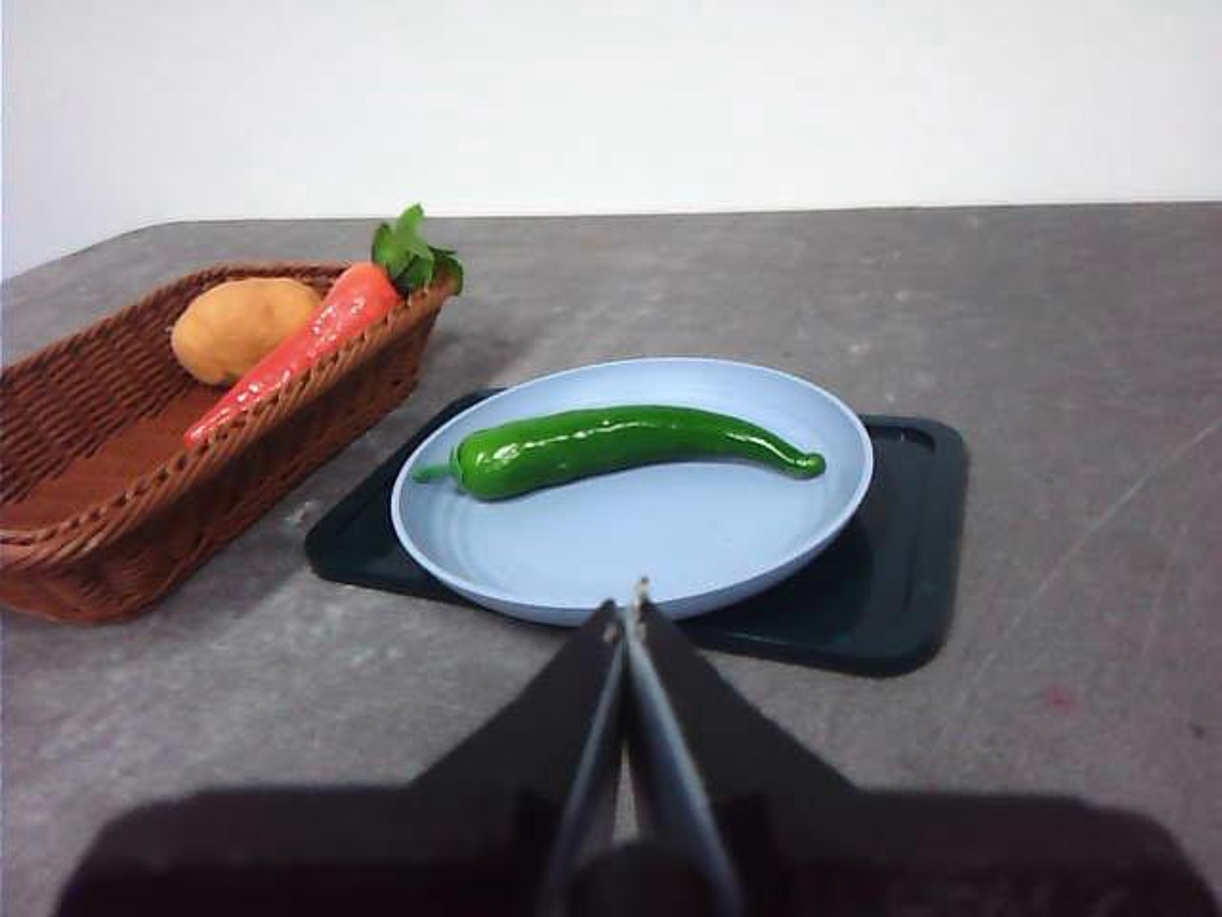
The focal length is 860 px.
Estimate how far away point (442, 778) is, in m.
0.080
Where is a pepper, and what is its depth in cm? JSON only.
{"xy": [520, 457], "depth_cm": 37.2}
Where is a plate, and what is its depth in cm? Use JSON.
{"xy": [715, 533], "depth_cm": 34.4}
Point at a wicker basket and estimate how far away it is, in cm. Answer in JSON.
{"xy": [111, 511], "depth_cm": 30.6}
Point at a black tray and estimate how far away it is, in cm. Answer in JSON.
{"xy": [863, 610], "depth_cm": 29.7}
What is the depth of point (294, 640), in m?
0.329
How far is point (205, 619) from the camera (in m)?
0.346
